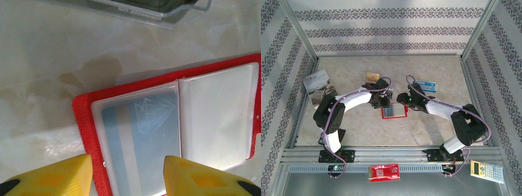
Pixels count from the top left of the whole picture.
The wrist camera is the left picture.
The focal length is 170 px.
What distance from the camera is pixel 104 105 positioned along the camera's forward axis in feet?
0.367

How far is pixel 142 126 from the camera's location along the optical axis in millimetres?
117

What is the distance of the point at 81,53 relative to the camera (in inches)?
4.09

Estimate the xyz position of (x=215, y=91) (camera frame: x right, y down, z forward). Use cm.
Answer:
(6.6, -0.5, 13.3)

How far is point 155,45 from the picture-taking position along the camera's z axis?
11.6 centimetres

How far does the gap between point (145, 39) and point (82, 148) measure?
0.288 feet

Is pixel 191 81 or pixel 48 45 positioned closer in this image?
pixel 48 45

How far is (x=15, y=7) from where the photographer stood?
8.8cm

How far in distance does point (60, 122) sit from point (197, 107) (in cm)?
9.9

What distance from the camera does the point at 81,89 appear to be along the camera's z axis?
0.109 metres

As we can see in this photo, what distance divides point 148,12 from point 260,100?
0.127 metres

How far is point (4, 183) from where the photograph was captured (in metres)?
0.059

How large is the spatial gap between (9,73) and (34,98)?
0.063 ft

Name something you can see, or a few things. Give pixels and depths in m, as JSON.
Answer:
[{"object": "bare counter", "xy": [34, 83], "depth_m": 0.100}, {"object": "card holder", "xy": [84, 126], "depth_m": 0.112}]

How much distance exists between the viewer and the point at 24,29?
9.2 cm

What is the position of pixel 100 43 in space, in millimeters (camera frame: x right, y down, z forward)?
(-19, -34, 106)

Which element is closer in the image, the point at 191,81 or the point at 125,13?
the point at 125,13
